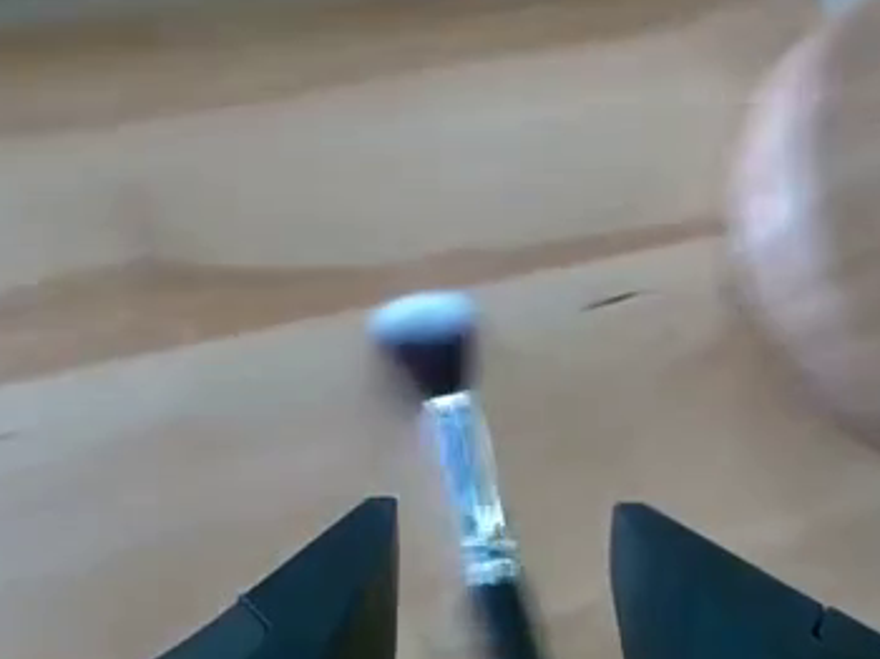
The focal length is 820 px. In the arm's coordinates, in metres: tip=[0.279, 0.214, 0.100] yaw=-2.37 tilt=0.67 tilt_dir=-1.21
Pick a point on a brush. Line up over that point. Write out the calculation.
Brush: pixel (426, 323)
Spot straight below the gripper: (372, 578)
Error right in the picture ≈ 0.010 m
Error up in the picture ≈ 0.062 m
Picture right, in the arm's axes = (cos(yaw), sin(yaw)) = (cos(-2.37), sin(-2.37)) = (-0.717, -0.697)
Picture up, in the arm's axes = (-sin(yaw), cos(yaw)) = (0.697, -0.717)
Move = error right × picture right + error up × picture up = 0.010 × (-0.717, -0.697) + 0.062 × (0.697, -0.717) = (0.036, -0.051) m
New position = tip + move = (0.279, 0.214) + (0.036, -0.051) = (0.315, 0.163) m
Length of the move = √(0.036² + (-0.051)²) = 0.062 m
Lined up to begin with (within 0.02 m)? 0.062 ≥ 0.02, so no
